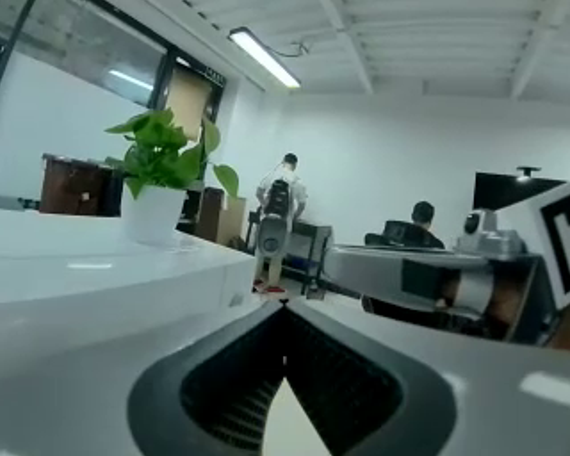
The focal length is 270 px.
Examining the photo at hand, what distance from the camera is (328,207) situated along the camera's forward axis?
11.279 ft

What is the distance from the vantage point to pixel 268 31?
8.101 ft

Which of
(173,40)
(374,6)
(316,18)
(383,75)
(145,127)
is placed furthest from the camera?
(383,75)

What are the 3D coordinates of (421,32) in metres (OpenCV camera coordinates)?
(1.335, -1.841, 1.985)

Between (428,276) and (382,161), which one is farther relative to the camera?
(382,161)

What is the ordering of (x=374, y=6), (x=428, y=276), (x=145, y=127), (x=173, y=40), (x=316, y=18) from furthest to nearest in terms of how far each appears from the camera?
(x=173, y=40), (x=316, y=18), (x=374, y=6), (x=145, y=127), (x=428, y=276)

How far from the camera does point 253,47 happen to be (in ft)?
6.987

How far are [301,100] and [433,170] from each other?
206.2cm

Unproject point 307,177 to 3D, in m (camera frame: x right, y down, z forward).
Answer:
(0.299, -0.679, 3.556)

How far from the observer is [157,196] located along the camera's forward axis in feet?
1.171

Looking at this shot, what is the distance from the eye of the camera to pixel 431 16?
5.644 feet

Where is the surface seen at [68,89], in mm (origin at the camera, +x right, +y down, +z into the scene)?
(-2019, -1176, 1875)

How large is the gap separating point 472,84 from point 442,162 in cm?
109.5

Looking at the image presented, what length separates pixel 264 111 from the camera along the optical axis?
3.838 m

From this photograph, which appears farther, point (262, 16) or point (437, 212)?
point (437, 212)

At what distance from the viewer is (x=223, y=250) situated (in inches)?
18.08

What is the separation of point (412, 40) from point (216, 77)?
8.199 feet

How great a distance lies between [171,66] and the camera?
2.663 metres

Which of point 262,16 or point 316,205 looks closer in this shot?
point 262,16

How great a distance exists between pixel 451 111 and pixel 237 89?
2.769 m

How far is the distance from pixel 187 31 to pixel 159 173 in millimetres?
2993

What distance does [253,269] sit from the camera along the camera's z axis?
1.507ft

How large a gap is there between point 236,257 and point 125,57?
300.3 cm
